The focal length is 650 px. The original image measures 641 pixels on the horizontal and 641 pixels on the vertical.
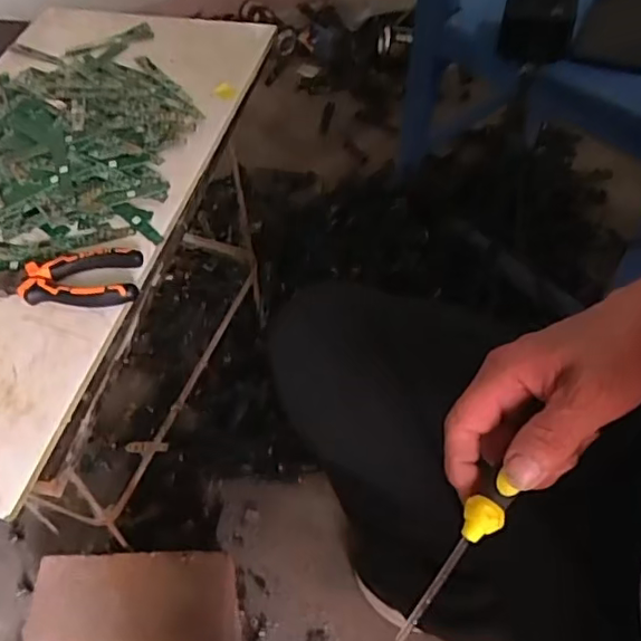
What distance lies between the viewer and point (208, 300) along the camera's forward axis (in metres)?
1.038

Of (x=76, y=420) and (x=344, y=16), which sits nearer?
(x=76, y=420)

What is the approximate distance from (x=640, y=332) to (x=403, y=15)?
108.9 centimetres

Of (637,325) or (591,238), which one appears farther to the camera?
(591,238)

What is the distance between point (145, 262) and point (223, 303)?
50.8cm

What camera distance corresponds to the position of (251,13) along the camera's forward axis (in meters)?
1.311

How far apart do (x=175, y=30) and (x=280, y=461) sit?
54.0 cm

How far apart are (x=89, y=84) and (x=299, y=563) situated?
598mm

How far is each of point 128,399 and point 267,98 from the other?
0.675m

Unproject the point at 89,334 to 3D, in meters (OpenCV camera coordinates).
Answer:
(-0.177, 0.012, 0.488)

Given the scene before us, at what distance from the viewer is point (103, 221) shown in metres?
0.552

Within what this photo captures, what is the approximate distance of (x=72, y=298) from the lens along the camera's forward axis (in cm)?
49.6

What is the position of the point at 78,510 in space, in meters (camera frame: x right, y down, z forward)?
(-0.257, 0.203, 0.666)

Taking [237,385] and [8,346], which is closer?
[8,346]

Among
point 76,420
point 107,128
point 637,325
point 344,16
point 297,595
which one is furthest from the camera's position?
point 344,16

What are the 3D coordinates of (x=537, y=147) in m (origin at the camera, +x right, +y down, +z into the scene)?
(0.365, -0.289, 1.139)

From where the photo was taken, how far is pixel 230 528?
828 millimetres

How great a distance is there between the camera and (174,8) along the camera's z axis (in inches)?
49.86

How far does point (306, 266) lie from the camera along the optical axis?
939mm

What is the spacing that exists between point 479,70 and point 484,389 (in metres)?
0.598

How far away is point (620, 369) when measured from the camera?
31.2 cm

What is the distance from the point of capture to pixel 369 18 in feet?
4.106

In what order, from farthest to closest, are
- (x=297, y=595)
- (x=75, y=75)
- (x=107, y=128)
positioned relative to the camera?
(x=297, y=595)
(x=75, y=75)
(x=107, y=128)
